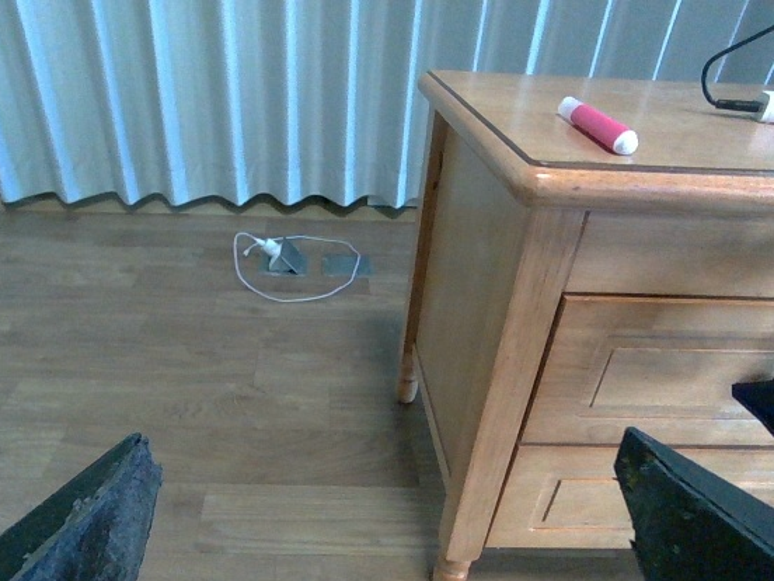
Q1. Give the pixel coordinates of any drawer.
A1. <662, 376>

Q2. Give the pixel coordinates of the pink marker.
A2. <596, 124>

